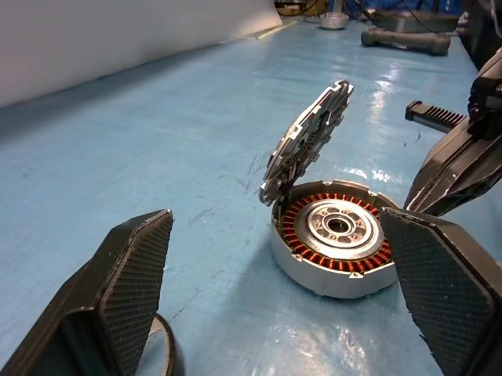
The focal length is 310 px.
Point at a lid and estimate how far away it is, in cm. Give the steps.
Pixel: (307, 135)
Edges: (263, 202), (344, 81)
Size in pixels = sqrt((344 - 263)^2 + (202 - 81)^2) = 146 px
Physical size ≈ 8.8 cm
Distance from the camera = focal length * physical size / size in pixels = 310 * 8.8 / 146 = 18.7 cm
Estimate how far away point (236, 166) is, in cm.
32.8
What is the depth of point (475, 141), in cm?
14.9
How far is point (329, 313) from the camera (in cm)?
18.9
